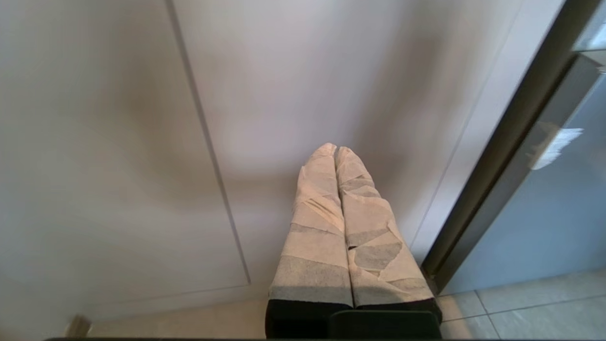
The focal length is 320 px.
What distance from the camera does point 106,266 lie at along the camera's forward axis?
0.713 metres

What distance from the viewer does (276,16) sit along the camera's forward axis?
391 millimetres

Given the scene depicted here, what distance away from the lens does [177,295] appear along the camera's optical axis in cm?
88.2

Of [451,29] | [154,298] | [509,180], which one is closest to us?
[451,29]

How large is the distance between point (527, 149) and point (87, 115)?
2.373 feet

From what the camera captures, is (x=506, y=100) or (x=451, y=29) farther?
(x=506, y=100)

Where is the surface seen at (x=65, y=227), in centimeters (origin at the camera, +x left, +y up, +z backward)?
(44.3, -10.6, -59.6)

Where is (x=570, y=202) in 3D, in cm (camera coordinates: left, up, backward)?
(-57.7, -6.9, -68.8)

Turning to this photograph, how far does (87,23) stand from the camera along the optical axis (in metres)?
0.362

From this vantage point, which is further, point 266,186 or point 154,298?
point 154,298

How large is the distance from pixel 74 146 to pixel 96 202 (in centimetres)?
13.2

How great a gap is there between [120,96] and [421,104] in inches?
17.79

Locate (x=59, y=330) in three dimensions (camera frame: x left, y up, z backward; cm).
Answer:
(69.2, -45.4, -91.0)

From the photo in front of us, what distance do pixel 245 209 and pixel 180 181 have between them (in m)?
0.146

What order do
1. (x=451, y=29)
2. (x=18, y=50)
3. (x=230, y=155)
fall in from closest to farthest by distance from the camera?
(x=18, y=50) < (x=451, y=29) < (x=230, y=155)

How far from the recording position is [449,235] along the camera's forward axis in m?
0.882

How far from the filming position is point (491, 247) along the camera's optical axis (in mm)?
790

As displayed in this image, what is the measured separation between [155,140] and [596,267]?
1372 millimetres

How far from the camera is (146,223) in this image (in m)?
0.631

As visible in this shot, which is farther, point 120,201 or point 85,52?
point 120,201

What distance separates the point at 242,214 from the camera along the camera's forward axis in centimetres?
66.2

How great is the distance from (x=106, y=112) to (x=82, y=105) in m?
0.028

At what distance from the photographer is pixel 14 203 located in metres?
0.532
